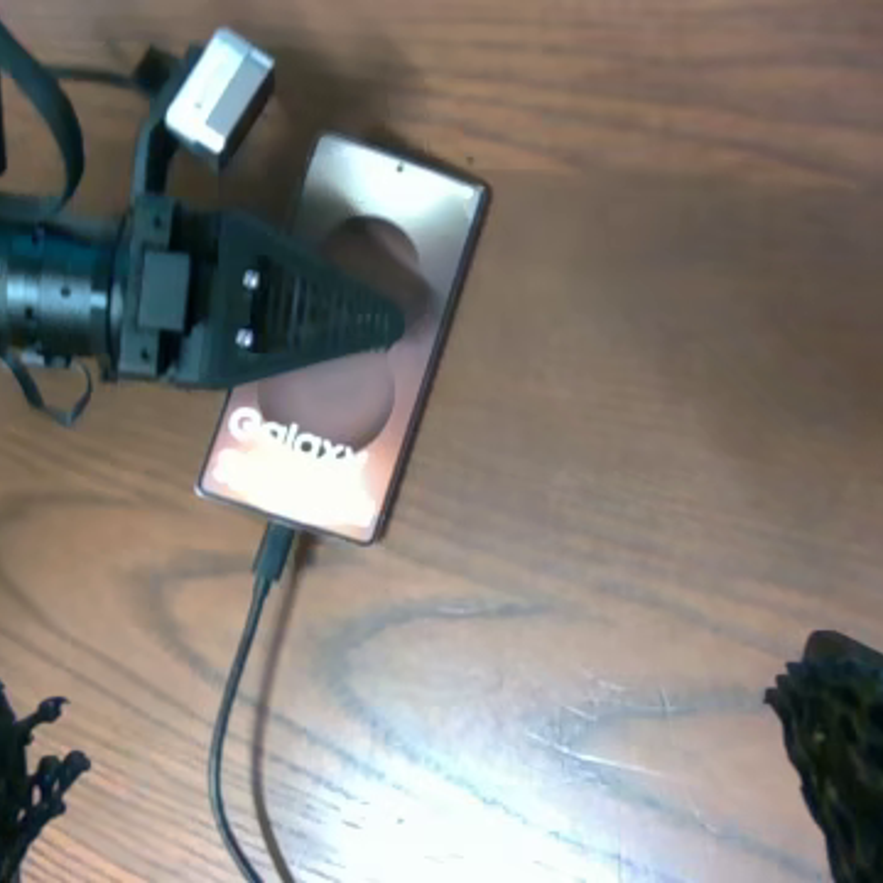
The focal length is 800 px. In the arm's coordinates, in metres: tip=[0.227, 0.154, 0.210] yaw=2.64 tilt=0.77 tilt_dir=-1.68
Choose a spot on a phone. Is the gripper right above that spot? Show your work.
Phone: pixel (305, 457)
Going straight down, the gripper lands at: (585, 685)
Error right in the picture ≈ -0.107 m
Error up in the picture ≈ 0.091 m
Picture right, in the arm's axes = (cos(yaw), sin(yaw)) = (cos(2.64), sin(2.64)) = (-0.877, 0.481)
Picture up, in the arm's axes = (-sin(yaw), cos(yaw)) = (-0.481, -0.877)
Move = error right × picture right + error up × picture up = -0.107 × (-0.877, 0.481) + 0.091 × (-0.481, -0.877) = (0.050, -0.131) m
Goal = tip + move = (0.227, 0.154) + (0.050, -0.131) = (0.277, 0.023) m
Distance to move = √(0.050² + (-0.131)²) = 0.140 m
Lined up (within 0.02 m)? 0.140 ≥ 0.02, so no
